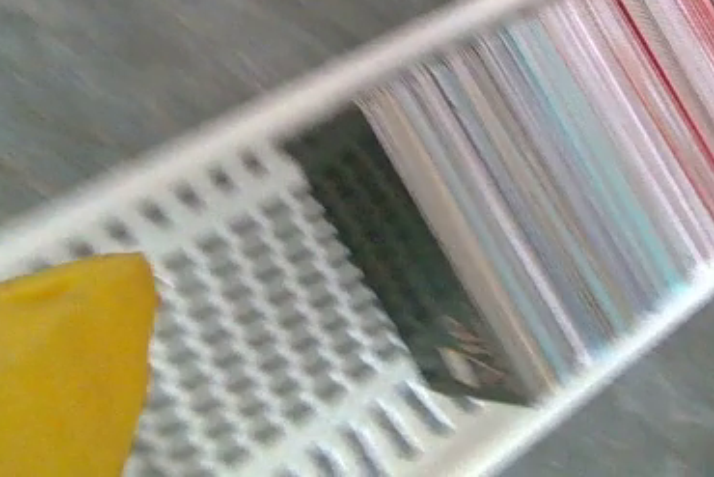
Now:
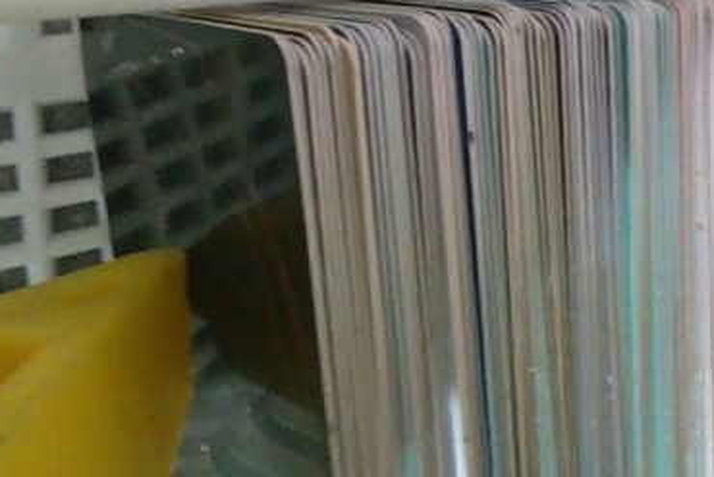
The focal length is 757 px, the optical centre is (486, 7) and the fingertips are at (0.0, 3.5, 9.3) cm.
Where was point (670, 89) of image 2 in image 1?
[553, 54]
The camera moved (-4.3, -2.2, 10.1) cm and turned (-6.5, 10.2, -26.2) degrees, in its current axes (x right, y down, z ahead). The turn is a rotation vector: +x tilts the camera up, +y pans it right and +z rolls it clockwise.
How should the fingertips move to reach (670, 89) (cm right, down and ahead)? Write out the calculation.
Same point in image 1: (553, 54)
Lens distortion: small
With the camera's turn undone = (553, 54) rotated by (6.5, -10.2, 26.2) degrees = (414, -35)
Disparity in x = 414 - 670 = -256 px
Pixels from centre = 414 - 486 = -72 px
Depth = (focal length · move right - pixels from centre · move ahead) / disparity = (757 · (-4.3) - (-72) · 10.1) / (-256) = (-3255.1 - (-727.2)) / (-256) = -2527.9 / (-256) = 9.9 cm
Right of the camera = (x - centre x) · depth / focal length = (670 - 486) · 9.9 / 757 = 2.4 cm
Down from the camera = (y - centre y) · depth / focal length = (89 - 7) · 9.9 / 757 = 1.1 cm
Offset = (right, down, depth) - fingertips = (2.4, 1.1, 9.9) - (0.0, 3.5, 9.3) = (2.4, -2.4, 0.6) cm
Would the fingertips close on that exact spot? no
